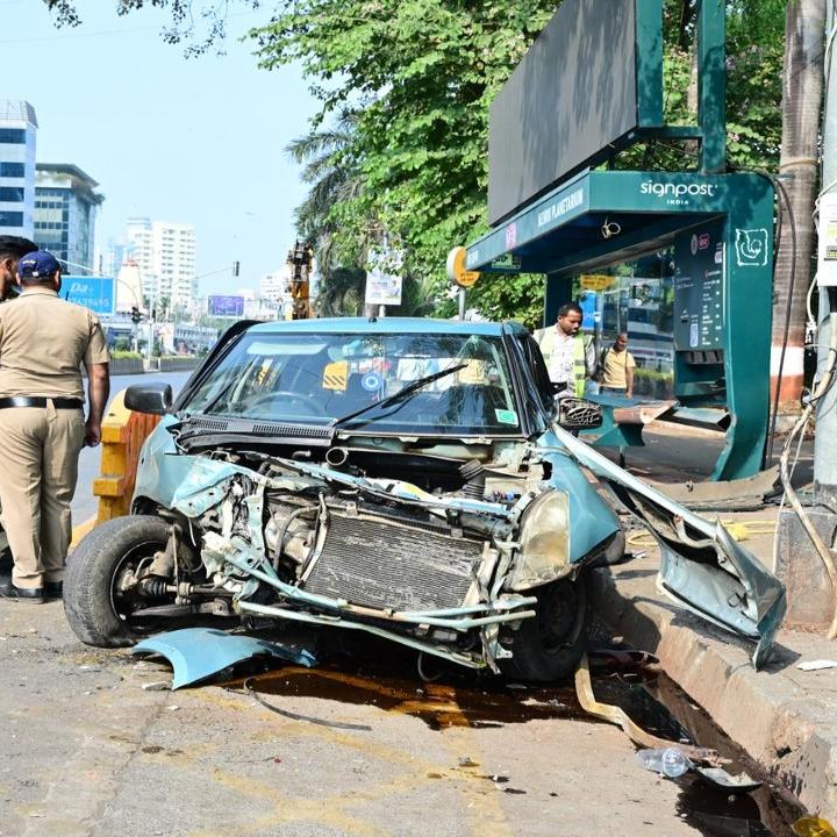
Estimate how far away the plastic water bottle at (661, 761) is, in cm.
472.3
